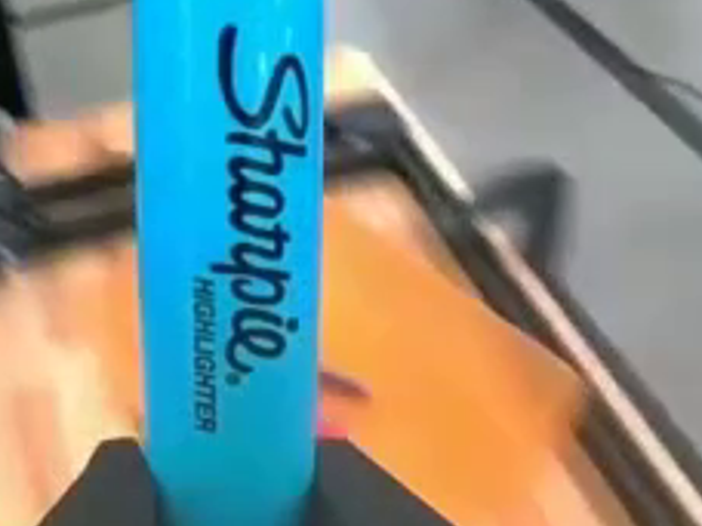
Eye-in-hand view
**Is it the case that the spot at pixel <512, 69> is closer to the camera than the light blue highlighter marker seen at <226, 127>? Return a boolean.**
False

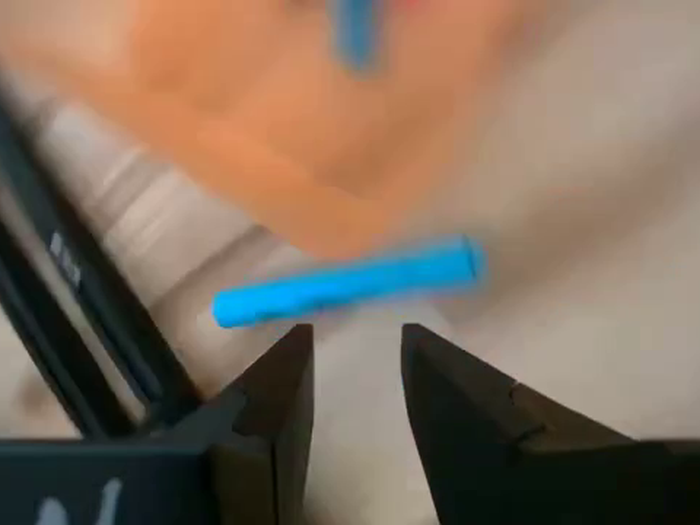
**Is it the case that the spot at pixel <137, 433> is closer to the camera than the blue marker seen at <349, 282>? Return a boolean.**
False

